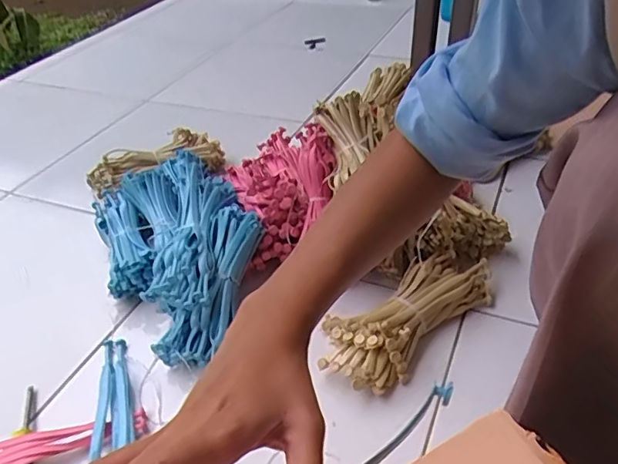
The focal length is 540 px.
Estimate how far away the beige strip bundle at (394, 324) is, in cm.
65.0
